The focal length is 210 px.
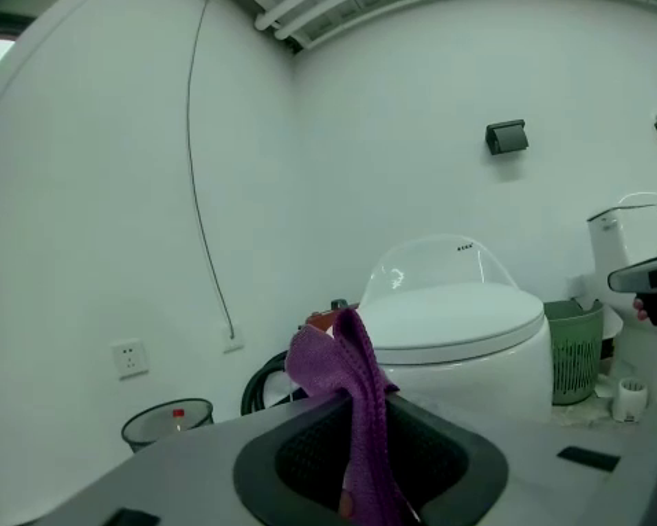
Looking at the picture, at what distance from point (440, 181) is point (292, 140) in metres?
0.947

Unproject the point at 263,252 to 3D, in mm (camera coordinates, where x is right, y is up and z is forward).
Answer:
(-288, 51, 920)

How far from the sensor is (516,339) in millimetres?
138

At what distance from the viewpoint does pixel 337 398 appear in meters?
0.084

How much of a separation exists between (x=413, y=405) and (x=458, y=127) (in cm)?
123.6

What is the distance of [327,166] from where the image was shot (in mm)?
1253

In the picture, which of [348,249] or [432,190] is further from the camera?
[348,249]

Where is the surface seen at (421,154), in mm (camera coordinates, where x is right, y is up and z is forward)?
(450, 567, 943)

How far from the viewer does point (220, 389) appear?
60.9 centimetres

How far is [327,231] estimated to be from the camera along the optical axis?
1.224 meters

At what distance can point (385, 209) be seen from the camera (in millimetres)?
1037

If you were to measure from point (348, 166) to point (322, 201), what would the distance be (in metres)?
0.253

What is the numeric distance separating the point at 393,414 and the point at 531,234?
1036mm

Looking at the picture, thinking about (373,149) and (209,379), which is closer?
(209,379)

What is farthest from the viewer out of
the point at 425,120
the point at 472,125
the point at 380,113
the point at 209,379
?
the point at 380,113

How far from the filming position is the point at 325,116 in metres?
1.299

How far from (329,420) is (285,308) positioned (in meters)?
0.902

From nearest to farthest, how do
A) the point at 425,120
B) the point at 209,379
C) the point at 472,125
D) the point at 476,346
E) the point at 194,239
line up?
1. the point at 476,346
2. the point at 209,379
3. the point at 194,239
4. the point at 472,125
5. the point at 425,120

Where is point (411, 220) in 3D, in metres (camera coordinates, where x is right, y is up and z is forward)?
(0.400, 0.217, 0.960)

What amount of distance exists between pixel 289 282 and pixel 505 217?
1.043 meters

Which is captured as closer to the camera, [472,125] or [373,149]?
[472,125]

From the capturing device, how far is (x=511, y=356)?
0.134 metres

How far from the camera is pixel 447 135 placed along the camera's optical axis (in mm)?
870
